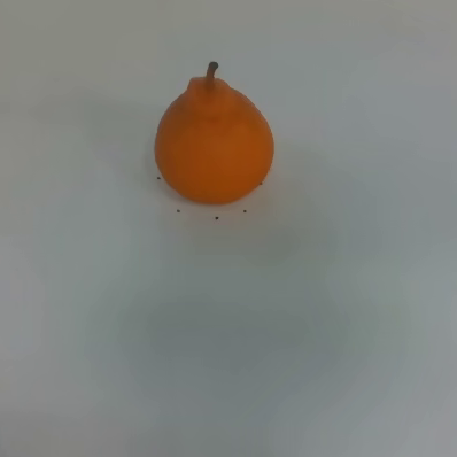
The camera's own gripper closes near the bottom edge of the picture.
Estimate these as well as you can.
To be level with the orange located at (214, 141), the gripper must still advance 300 mm.
The left-right offset of the orange located at (214, 141) with respect to the end effector is 4 mm left.
